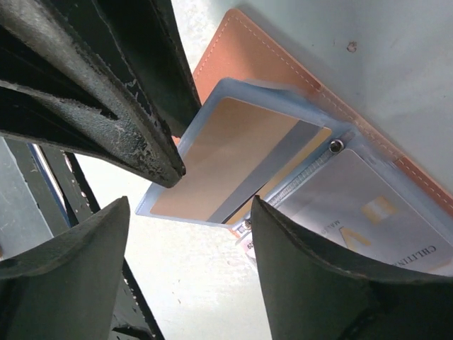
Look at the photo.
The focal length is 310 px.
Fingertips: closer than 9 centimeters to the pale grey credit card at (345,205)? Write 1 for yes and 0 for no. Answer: 1
